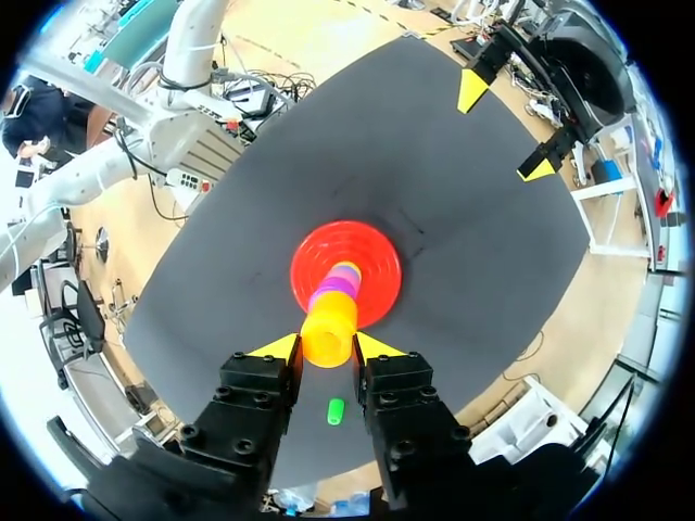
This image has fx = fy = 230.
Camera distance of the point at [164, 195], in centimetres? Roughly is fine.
127 cm.
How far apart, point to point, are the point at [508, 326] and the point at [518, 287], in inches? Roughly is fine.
3 in.
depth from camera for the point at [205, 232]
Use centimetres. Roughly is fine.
40 cm.
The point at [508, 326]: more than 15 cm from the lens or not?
Yes.
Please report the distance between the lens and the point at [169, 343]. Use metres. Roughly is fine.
0.44 m.
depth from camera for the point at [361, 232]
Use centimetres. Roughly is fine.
33 cm.
